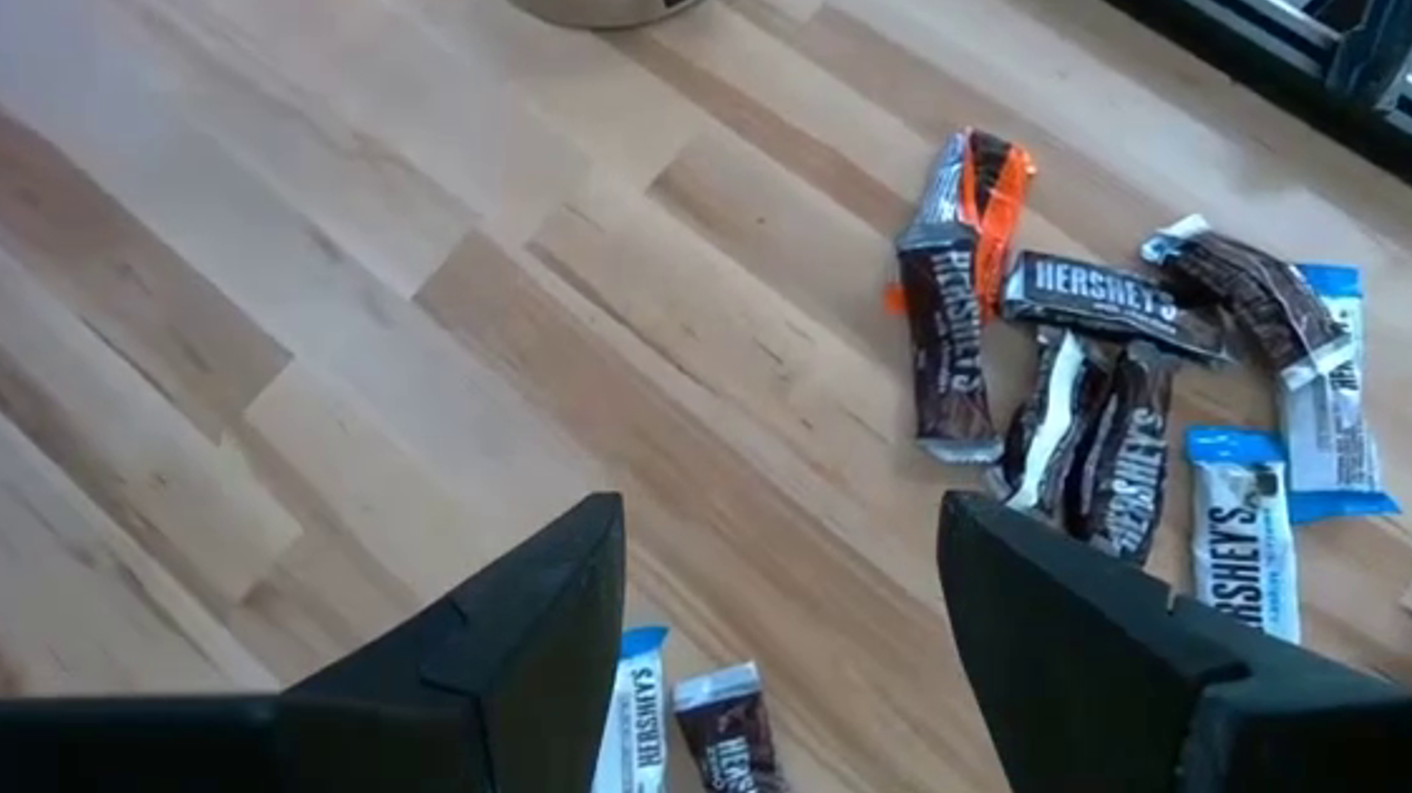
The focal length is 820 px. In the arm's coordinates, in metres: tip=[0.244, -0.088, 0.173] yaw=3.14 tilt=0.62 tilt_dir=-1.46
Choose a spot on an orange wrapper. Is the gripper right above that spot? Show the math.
Orange wrapper: pixel (967, 210)
Going straight down, the gripper lands at: (790, 575)
Offset right in the image ≈ 0.068 m
Offset up in the image ≈ 0.132 m
Image right, in the arm's axes = (cos(yaw), sin(yaw)) = (cos(3.14), sin(3.14)) = (-1.000, 0.002)
Image up, in the arm's axes = (-sin(yaw), cos(yaw)) = (-0.002, -1.000)
Move = offset right · image right + offset up · image up = 0.068 · (-1.000, 0.002) + 0.132 · (-0.002, -1.000) = (-0.068, -0.132) m
New position = tip + move = (0.244, -0.088) + (-0.068, -0.132) = (0.176, -0.220) m
Distance to move = √((-0.068)² + (-0.132)²) = 0.148 m
Lined up (within 0.02 m)? 0.148 ≥ 0.02, so no
